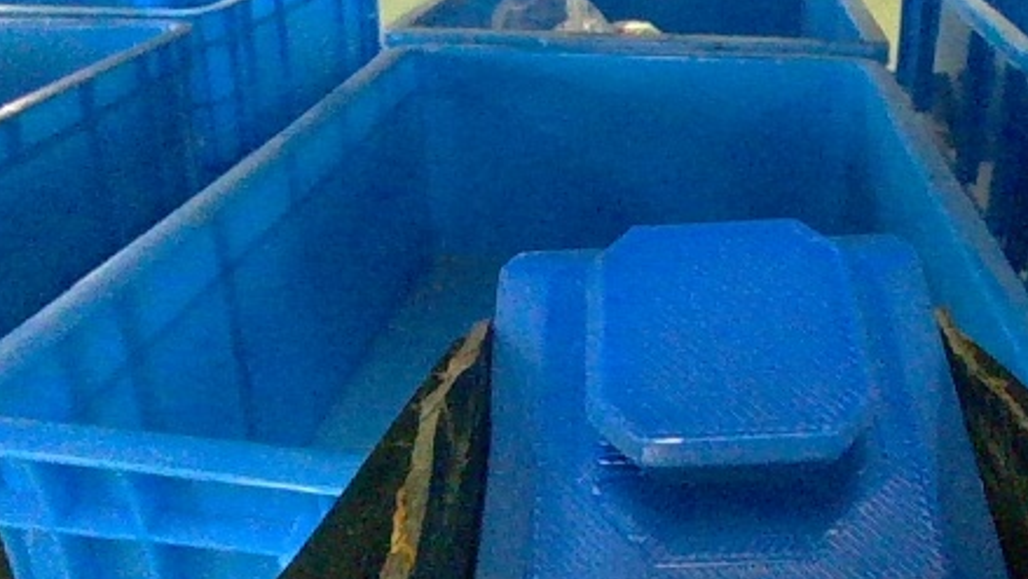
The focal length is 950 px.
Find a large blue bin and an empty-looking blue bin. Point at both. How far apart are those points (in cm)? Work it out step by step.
Large blue bin: at (232, 364), depth ≈ 40.1 cm
Empty-looking blue bin: at (731, 455), depth ≈ 6.5 cm
Gap in the image plane ≈ 18.7 cm
Depth gap = 40.1 - 6.5 = 33.6 cm
Total distance = √(gap in the image plane² + depth gap²) = √(18.7² + 33.6²) = 38.5 cm
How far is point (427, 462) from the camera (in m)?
0.069
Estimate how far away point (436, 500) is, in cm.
6.6
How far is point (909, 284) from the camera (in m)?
0.087
